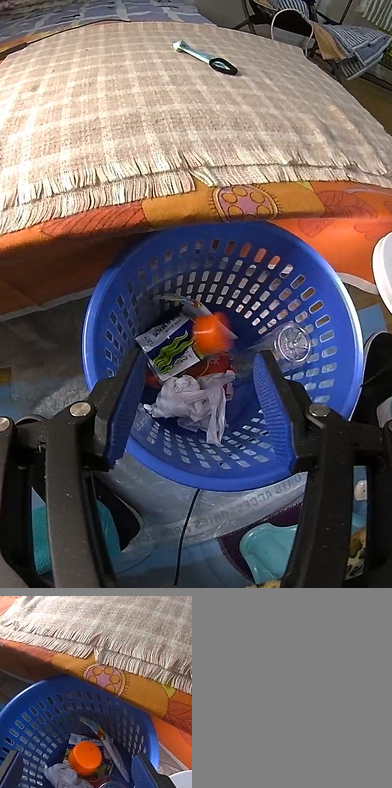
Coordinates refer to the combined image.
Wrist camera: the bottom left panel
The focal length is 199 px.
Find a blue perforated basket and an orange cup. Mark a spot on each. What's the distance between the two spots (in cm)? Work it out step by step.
Blue perforated basket: pixel (22, 735), depth ≈ 35.4 cm
Orange cup: pixel (86, 758), depth ≈ 36.5 cm
Difference in the image plane ≈ 12.6 cm
Depth difference = 36.5 - 35.4 = 1.1 cm
Straight-line distance = √(difference in the image plane² + depth difference²) = √(12.6² + 1.1²) = 12.6 cm
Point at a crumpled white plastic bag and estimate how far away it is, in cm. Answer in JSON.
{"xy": [64, 783], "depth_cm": 39.2}
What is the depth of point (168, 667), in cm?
20.8
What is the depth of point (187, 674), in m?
0.20
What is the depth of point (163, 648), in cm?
22.3
